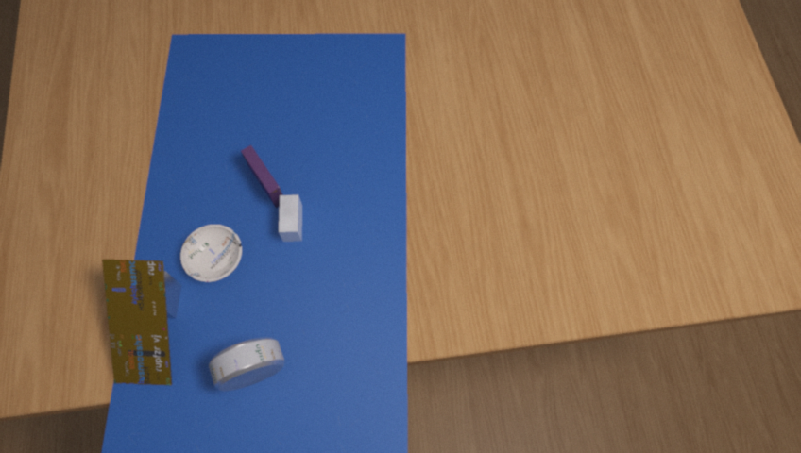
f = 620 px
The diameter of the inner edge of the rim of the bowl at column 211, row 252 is 7.4 cm.
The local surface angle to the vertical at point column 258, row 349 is 57°.
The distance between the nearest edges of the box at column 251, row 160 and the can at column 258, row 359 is 19.3 cm.
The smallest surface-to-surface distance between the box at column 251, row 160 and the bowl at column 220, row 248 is 6.5 cm.
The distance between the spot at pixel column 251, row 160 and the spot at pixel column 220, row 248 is 12.7 cm.
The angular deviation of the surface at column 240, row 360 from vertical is 89°.
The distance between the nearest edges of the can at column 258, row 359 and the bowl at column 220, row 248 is 10.7 cm.
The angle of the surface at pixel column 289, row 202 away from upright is 90°.
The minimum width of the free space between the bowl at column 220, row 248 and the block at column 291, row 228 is 5.3 cm.
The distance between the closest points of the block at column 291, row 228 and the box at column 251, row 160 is 0.4 cm.
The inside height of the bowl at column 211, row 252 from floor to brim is 1.8 cm.
